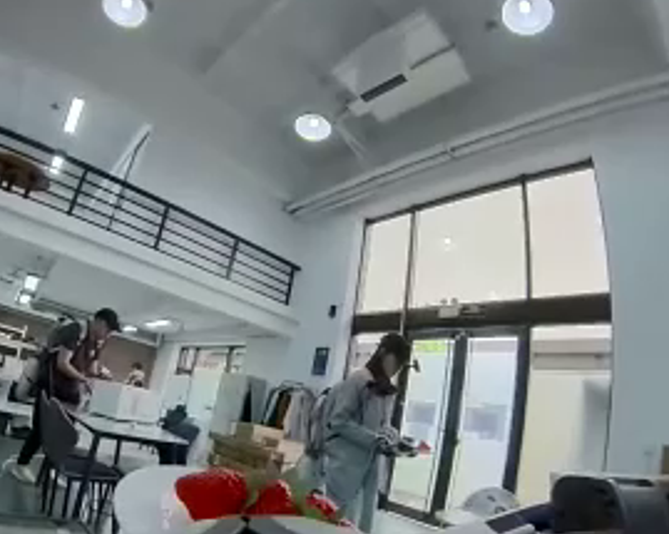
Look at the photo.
Input: How far off is the point at <58, 371> from whoever took this picture, in feet?
Output: About 6.9 ft from the camera.
Input: How far off is the point at <334, 232> from whoever took this picture, in feet?
Output: About 18.5 ft from the camera.
Input: How far off is the point at <235, 185> from whoever took this picture, in feet?
Output: About 17.9 ft from the camera.
Input: How far off is the point at <568, 314> from whoever took this picture, in feet?
Output: About 11.4 ft from the camera.
Input: How far off is the point at <135, 60> from whoever took this picture, in feet?
Output: About 13.7 ft from the camera.
Input: How far off is the point at <319, 172> from whoever took this picture, in feet?
Output: About 19.6 ft from the camera.
Input: Length of the straight line joining the point at <58, 371> and the point at <568, 314>, in feet?
Output: It comes to 14.4 ft.
